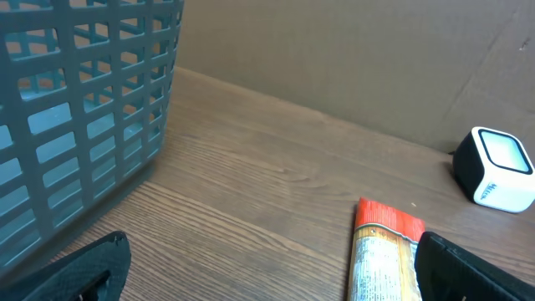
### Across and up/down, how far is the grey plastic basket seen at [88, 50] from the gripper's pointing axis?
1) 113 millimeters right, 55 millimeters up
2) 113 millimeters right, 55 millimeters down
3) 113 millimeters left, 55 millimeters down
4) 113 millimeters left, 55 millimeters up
4)

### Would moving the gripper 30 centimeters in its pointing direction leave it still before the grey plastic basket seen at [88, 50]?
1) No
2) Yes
1)

